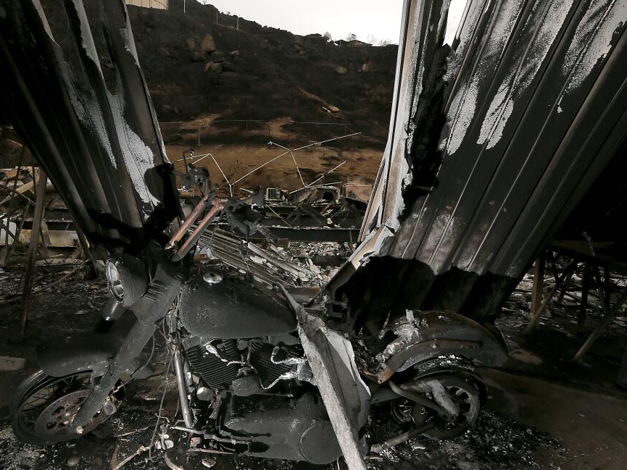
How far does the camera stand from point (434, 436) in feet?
7.87

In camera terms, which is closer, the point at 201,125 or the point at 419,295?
the point at 419,295

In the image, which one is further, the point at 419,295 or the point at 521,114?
the point at 419,295

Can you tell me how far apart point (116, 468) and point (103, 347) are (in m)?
0.75

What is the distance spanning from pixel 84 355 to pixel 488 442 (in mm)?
2740

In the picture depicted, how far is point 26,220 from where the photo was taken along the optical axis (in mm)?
4579

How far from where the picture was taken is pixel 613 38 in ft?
6.44

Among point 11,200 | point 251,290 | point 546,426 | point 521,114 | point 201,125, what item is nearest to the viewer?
point 251,290

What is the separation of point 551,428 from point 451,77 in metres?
2.69

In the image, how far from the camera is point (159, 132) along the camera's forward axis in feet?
8.40

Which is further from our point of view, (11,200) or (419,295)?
(11,200)

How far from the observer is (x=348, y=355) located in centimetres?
180

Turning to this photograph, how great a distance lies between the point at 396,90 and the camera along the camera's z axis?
7.32 feet

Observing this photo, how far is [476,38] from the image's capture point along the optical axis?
2.04 m

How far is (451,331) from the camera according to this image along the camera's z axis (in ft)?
7.03

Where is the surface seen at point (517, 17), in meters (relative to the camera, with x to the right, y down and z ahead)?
(1.12, -1.23, 1.96)

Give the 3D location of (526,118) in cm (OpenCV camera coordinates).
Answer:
(131, -73, 221)

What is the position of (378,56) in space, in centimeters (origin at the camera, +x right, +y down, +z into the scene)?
(344, -979, 1842)

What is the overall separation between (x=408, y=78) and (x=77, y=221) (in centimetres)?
320

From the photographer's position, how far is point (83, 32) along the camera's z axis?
6.55 ft

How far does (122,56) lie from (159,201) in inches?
45.1

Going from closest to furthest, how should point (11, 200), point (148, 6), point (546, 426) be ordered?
point (546, 426)
point (11, 200)
point (148, 6)

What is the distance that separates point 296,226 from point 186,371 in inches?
136
